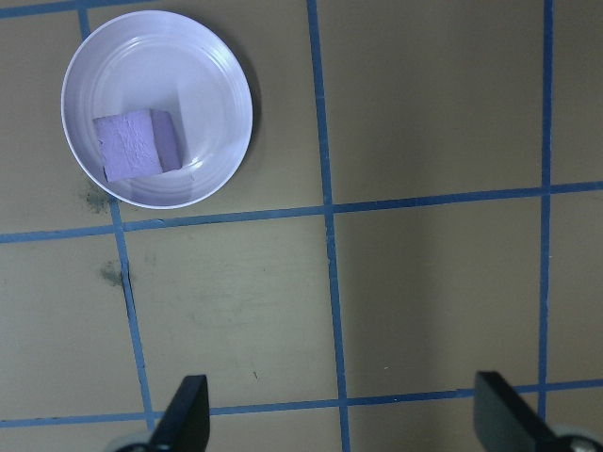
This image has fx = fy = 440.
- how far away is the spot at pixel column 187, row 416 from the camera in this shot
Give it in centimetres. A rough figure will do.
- about 12 centimetres
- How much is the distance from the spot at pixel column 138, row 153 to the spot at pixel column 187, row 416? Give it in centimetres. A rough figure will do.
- about 35 centimetres
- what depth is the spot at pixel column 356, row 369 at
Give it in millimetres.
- about 519 millimetres
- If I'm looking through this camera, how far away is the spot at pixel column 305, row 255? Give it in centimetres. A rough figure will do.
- about 49 centimetres
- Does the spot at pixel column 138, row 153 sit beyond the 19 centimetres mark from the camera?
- yes
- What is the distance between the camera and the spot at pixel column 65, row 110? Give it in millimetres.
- about 447 millimetres
